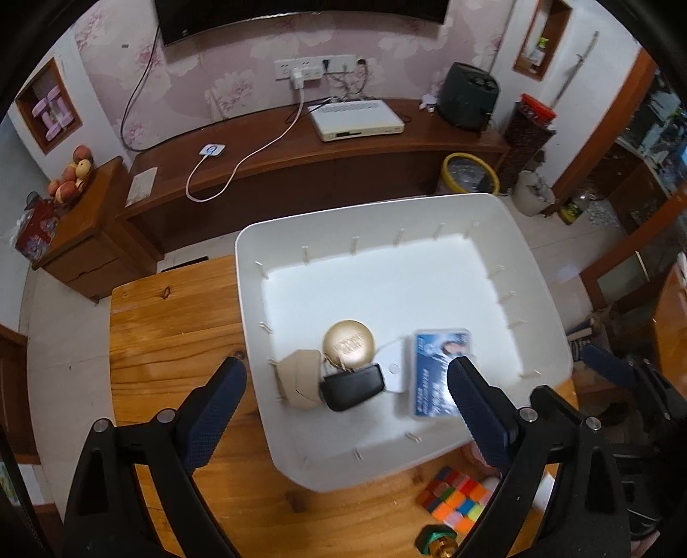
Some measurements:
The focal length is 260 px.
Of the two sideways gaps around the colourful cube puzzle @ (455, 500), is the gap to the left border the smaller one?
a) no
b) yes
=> a
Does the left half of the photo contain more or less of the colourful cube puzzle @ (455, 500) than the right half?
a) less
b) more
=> a
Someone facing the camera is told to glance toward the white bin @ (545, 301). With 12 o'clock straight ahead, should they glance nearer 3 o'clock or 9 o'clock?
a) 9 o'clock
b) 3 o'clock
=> a
